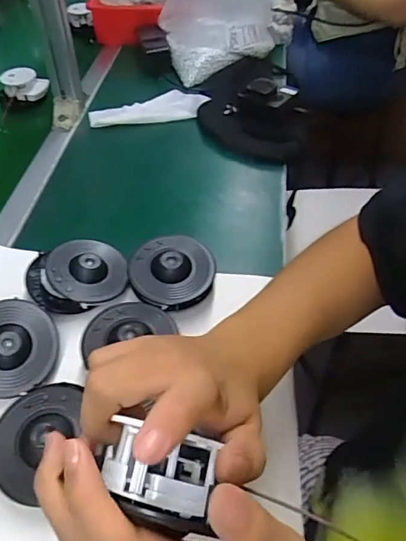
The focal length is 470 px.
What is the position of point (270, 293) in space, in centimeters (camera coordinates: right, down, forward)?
(5.4, 1.7, 39.4)

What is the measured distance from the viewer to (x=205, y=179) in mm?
686

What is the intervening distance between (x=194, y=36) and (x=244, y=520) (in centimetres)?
84.1

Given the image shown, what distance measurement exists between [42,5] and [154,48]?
265mm

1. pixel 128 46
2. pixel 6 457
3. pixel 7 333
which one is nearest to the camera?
pixel 6 457

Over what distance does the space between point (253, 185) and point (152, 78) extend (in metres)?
0.368

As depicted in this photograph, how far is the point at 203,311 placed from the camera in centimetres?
52.3

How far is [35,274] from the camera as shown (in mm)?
523

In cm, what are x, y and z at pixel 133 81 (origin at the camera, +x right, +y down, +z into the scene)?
(-13.3, -36.1, 86.5)

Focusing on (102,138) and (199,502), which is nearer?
(199,502)

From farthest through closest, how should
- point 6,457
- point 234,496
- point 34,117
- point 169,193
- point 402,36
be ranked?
point 402,36 → point 34,117 → point 169,193 → point 6,457 → point 234,496

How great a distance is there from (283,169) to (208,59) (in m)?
0.307

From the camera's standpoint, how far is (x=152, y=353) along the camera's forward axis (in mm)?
280

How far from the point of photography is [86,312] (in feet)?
1.656

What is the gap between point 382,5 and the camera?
1.034m

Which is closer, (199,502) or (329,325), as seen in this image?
(199,502)

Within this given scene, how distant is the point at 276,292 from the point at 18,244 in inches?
13.66

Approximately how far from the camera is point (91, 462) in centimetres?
19.9

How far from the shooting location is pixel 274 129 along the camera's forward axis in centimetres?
71.6

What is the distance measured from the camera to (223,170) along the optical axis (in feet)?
2.302

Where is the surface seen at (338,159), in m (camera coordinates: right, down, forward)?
(0.414, -0.349, 1.488)

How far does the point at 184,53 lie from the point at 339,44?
0.596 m

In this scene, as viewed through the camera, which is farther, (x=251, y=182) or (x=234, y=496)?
(x=251, y=182)
